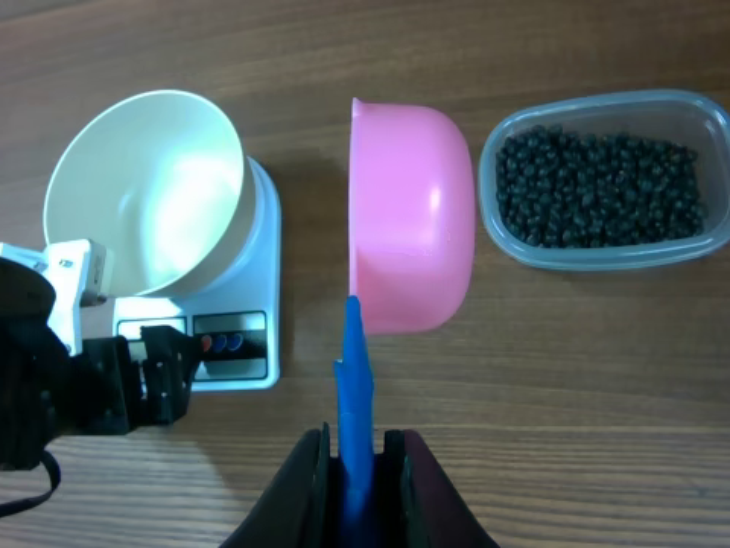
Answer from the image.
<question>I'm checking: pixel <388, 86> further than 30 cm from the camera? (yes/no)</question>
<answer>Yes</answer>
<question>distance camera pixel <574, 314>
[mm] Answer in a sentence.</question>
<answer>Seen from the camera, pixel <574, 314> lies at a depth of 371 mm.</answer>
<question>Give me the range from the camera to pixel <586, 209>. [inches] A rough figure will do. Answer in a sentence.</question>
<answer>Pixel <586, 209> lies at roughly 13 in from the camera.</answer>
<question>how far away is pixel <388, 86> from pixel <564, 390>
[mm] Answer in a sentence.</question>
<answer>Taking depth into account, pixel <564, 390> and pixel <388, 86> are 310 mm apart.</answer>
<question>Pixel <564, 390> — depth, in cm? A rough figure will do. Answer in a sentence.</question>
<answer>The estimated depth of pixel <564, 390> from the camera is 36 cm.</answer>
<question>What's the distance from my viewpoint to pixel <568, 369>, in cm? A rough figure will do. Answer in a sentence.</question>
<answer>The depth of pixel <568, 369> is 36 cm.</answer>
